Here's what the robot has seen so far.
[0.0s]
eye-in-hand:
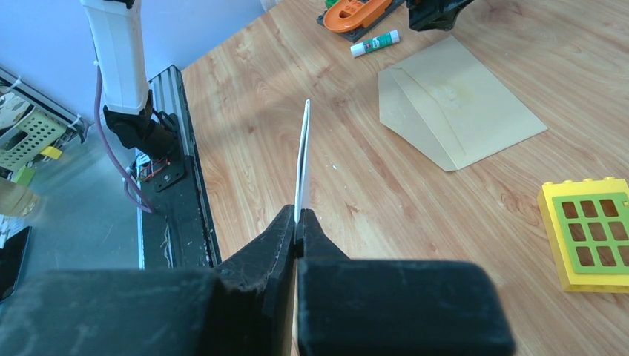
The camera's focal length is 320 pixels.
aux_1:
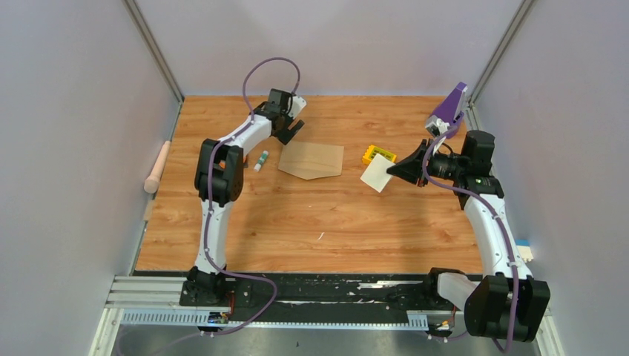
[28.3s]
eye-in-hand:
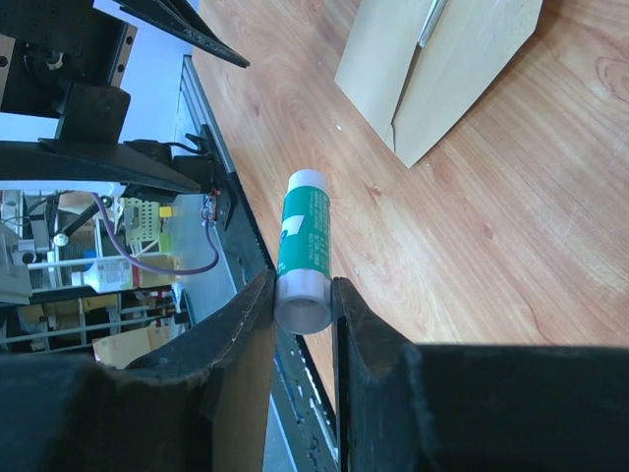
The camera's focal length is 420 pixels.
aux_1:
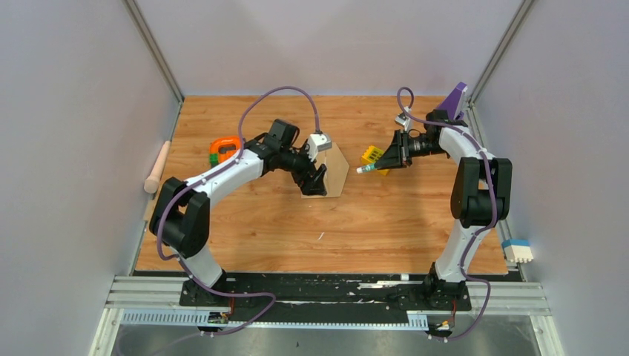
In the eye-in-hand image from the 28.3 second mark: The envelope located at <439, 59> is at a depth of 10.2 inches.
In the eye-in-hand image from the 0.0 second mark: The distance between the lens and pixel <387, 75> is 20.2 inches.
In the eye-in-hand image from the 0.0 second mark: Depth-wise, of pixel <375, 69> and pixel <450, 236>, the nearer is pixel <450, 236>.
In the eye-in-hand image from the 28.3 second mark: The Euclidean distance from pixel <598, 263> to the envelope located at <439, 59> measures 5.9 inches.
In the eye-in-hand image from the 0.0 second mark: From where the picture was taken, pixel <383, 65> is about 20.9 inches away.
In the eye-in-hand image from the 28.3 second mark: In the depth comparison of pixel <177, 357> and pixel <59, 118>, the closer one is pixel <177, 357>.
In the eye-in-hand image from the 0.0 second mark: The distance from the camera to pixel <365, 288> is 1.3 inches.
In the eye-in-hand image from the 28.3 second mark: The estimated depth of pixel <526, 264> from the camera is 8.6 inches.
